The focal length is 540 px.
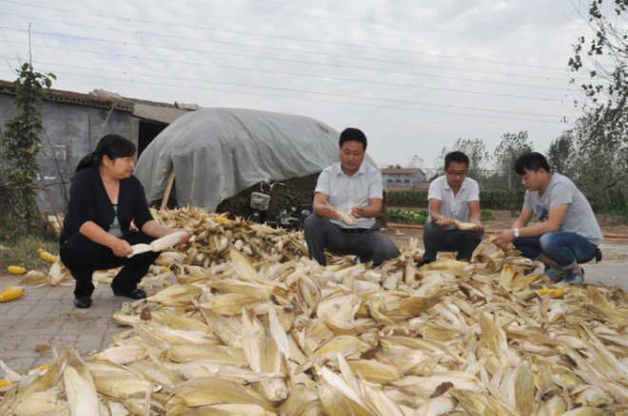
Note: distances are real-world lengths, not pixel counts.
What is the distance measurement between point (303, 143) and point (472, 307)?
875 centimetres

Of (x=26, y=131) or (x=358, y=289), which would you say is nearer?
(x=358, y=289)

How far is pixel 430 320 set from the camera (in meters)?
2.76

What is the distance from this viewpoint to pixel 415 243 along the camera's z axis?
19.8ft

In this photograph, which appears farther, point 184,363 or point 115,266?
point 115,266

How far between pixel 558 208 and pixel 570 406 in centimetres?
294

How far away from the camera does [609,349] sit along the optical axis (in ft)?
8.77

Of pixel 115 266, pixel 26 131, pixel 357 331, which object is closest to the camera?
pixel 357 331

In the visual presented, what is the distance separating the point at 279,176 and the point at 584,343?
8.58 meters

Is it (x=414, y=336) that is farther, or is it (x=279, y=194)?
(x=279, y=194)

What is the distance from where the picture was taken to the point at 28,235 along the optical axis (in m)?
6.89

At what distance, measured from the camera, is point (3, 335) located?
330cm

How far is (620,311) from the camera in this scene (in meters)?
3.43

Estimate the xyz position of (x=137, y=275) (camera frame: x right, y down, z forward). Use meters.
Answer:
(-1.42, 0.55, 4.36)

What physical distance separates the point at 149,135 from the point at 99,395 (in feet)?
48.2

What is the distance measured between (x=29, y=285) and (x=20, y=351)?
2.12 meters

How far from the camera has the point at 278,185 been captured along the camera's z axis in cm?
1104

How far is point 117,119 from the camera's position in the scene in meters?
13.4

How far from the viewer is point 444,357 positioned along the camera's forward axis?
7.45 ft

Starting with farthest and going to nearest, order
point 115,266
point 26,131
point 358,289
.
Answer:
point 26,131 → point 115,266 → point 358,289

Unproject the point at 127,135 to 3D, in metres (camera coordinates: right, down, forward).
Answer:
(-4.68, -1.82, 13.52)

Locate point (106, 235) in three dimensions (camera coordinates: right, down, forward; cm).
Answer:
(-146, 19, 378)

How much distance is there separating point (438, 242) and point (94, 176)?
10.1 feet
